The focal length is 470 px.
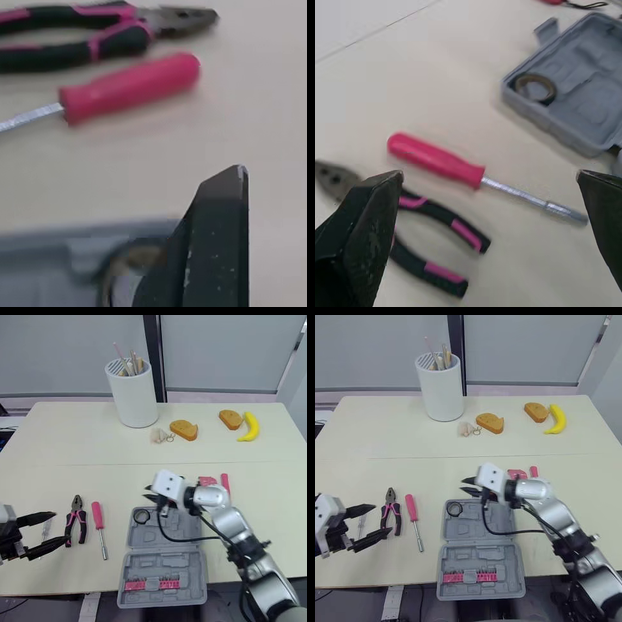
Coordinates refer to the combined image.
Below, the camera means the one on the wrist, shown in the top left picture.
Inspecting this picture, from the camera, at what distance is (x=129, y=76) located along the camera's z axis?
272mm

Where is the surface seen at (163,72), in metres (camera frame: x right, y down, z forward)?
(0.006, -0.048, 0.277)

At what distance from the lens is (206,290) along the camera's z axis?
6.1 cm

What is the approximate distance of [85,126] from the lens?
27.0 centimetres

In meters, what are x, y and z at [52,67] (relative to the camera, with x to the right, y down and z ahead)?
(-0.058, -0.050, 0.287)

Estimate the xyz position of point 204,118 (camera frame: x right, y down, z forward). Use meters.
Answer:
(0.031, -0.021, 0.283)

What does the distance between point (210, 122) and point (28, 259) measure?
5.15 inches

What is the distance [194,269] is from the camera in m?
0.064

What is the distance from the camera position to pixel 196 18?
325mm

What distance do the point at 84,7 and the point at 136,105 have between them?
0.266 feet

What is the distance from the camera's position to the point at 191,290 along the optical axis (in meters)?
0.061

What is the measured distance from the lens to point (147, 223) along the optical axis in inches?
8.20

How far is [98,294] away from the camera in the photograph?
0.643 feet

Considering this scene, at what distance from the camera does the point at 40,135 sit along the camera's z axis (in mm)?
263
